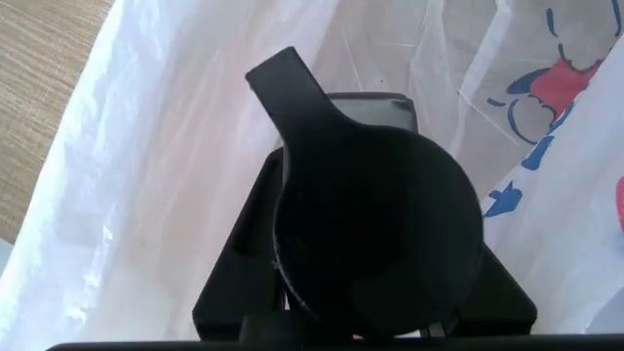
Q: Is the point at x=140, y=294 nearer than 8 cm to the camera or not?
A: no
Q: Depth of the point at x=527, y=16 from the viewer?
A: Roughly 13.2 cm.
Q: the depth at the point at x=142, y=245?
A: Its depth is about 15.7 cm.
